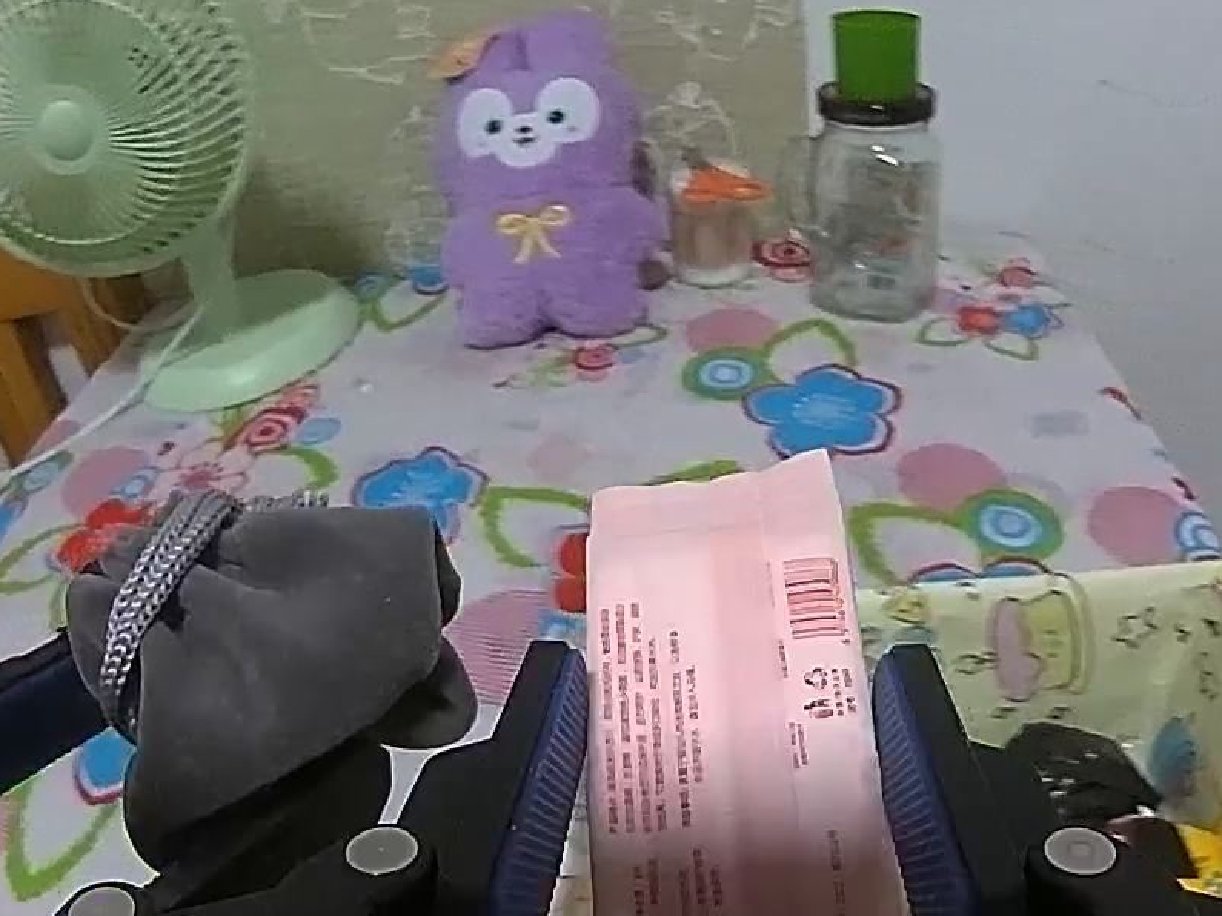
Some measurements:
Pulling a string tight with the purple plush as the anchor and the green fan as the far end, which way does it stretch in the image, right or left?
Answer: left
At a constant speed, which of the purple plush or the green fan would the camera reach later if heading straight for it?
Answer: the purple plush
Starting at the green fan and applying the offset to the purple plush twice, on which side of the purple plush do you land, left or right?
Answer: right
Does `assert z(the green fan) <= z(the purple plush)` pass, with z the distance along the camera's optical axis?
Answer: yes
